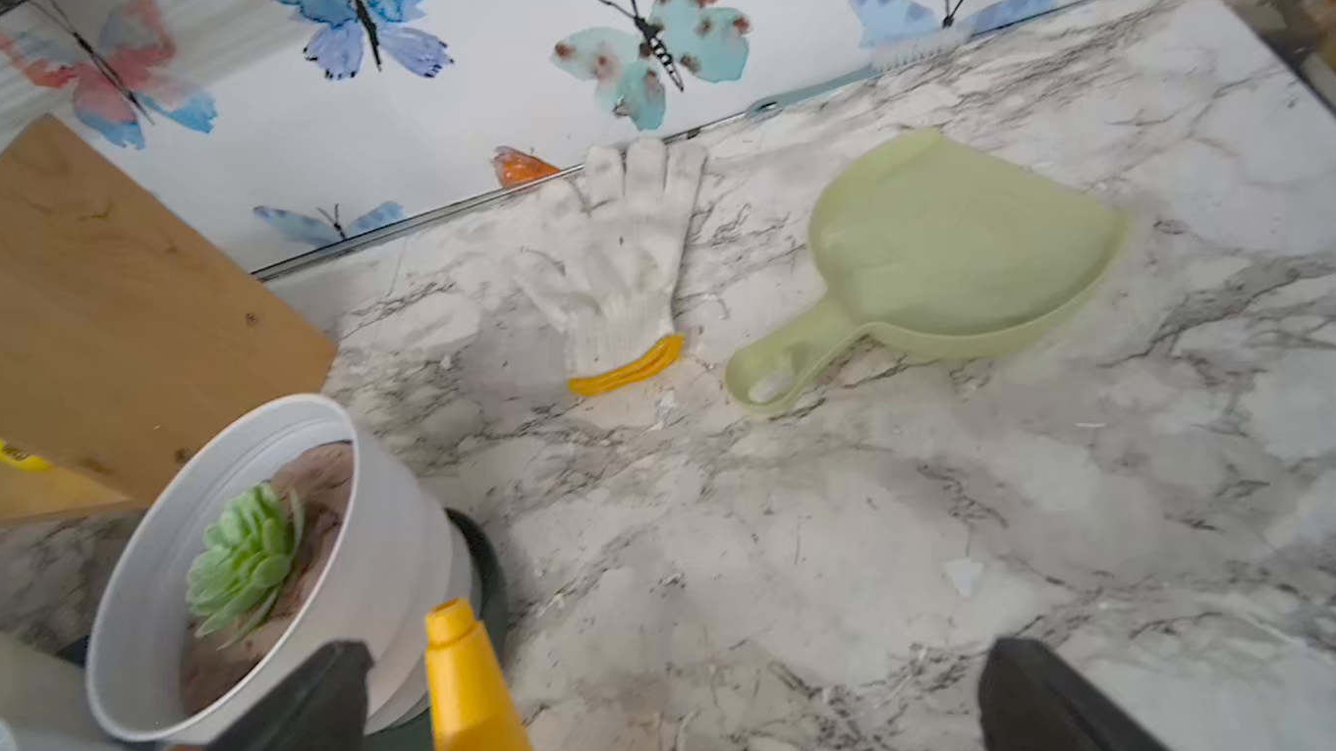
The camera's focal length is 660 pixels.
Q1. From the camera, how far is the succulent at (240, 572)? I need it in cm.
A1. Maybe 25.8 cm.

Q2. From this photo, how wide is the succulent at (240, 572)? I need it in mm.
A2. Roughly 37 mm.

